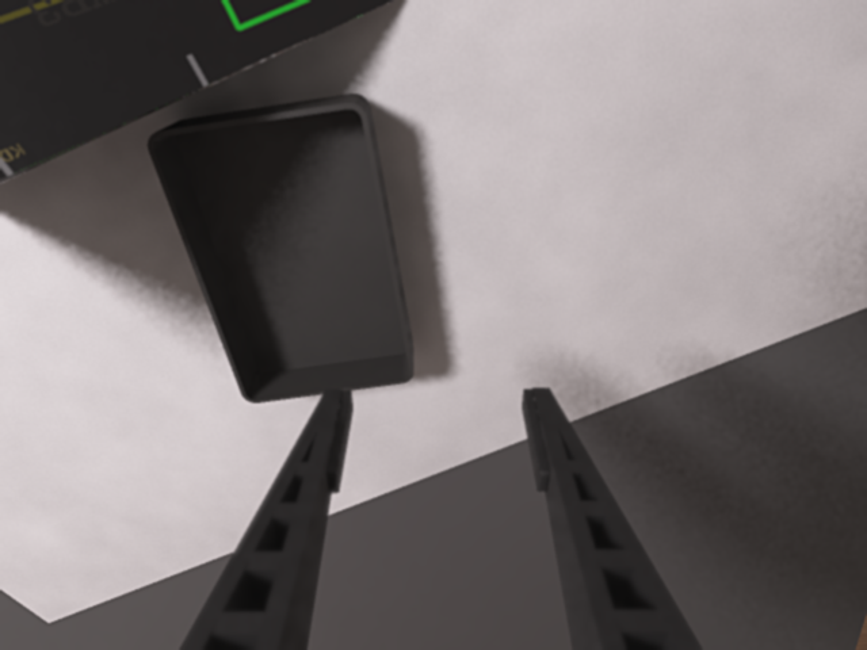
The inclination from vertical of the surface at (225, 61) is 57°.
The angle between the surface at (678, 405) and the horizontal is 0°.
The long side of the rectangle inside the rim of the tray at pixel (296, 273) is 9.0 centimetres.
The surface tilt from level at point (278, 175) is 0°.
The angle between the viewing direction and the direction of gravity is 30°.
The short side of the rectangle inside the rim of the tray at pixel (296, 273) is 5.8 centimetres.
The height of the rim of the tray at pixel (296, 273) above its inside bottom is 1.7 centimetres.
